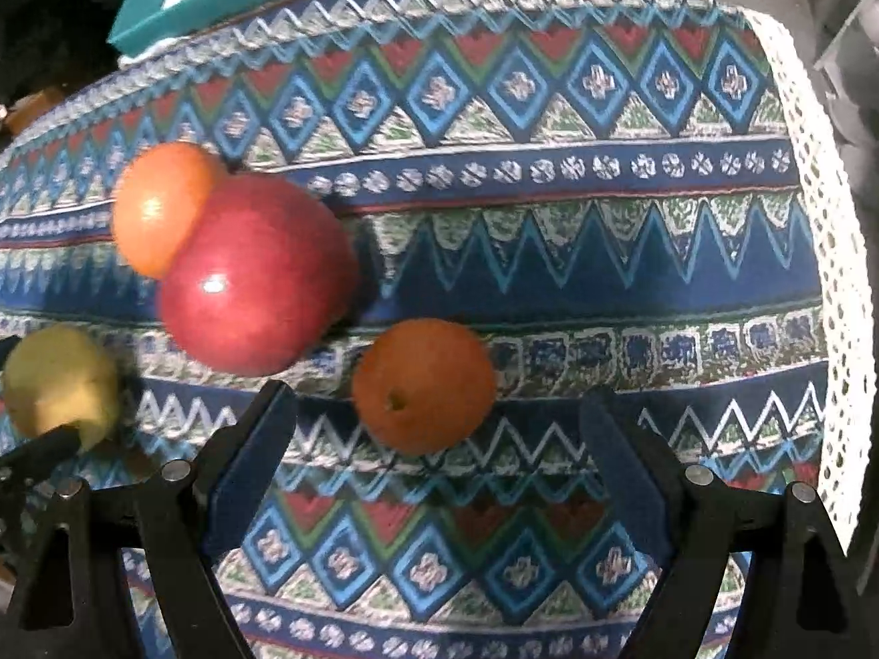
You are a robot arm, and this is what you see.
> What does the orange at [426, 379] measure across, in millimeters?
Something like 45 mm.
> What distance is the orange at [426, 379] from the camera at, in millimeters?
116 mm from the camera.
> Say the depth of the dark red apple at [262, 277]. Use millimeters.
The depth is 110 mm.
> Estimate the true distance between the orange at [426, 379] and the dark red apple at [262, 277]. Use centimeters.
~6 cm
